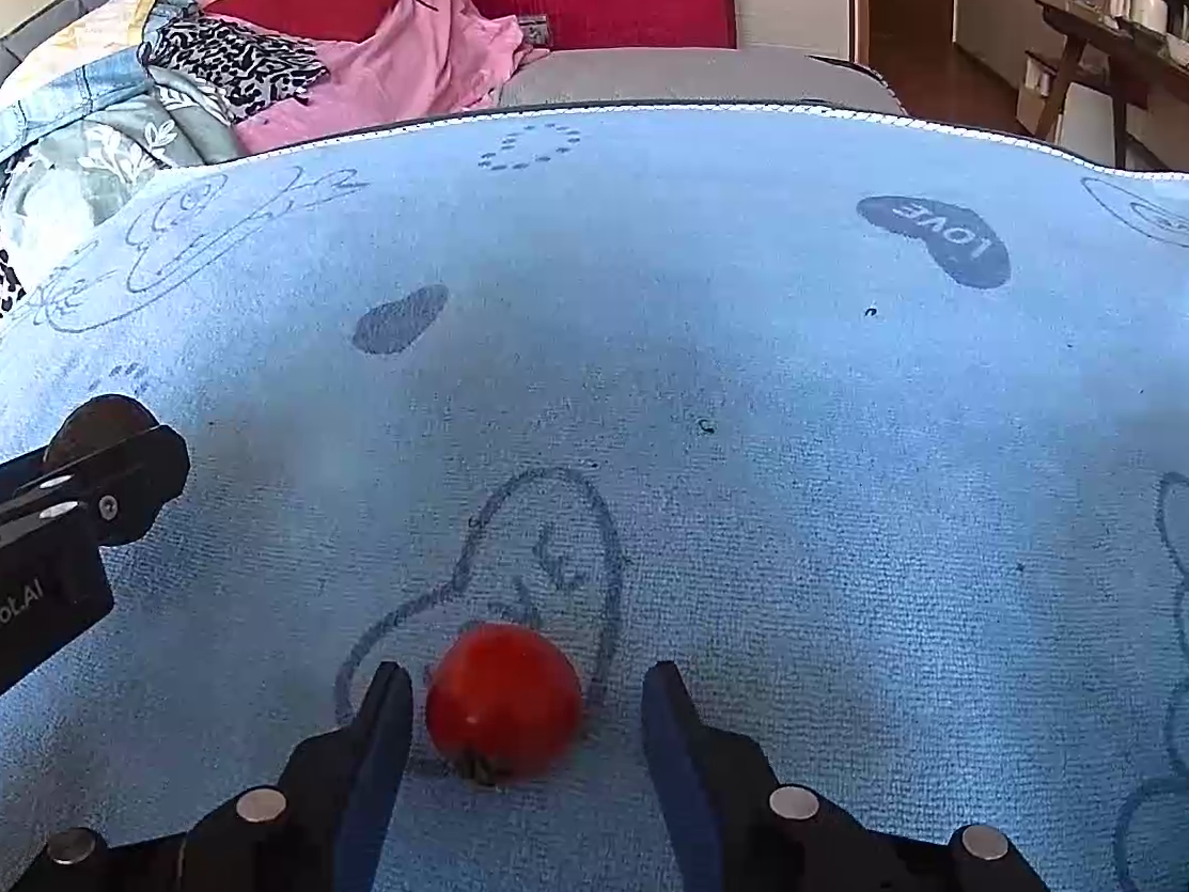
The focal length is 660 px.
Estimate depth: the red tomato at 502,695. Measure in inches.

4.4 in

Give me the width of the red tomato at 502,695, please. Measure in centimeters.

2.8 cm

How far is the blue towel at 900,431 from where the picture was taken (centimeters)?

15.5 cm

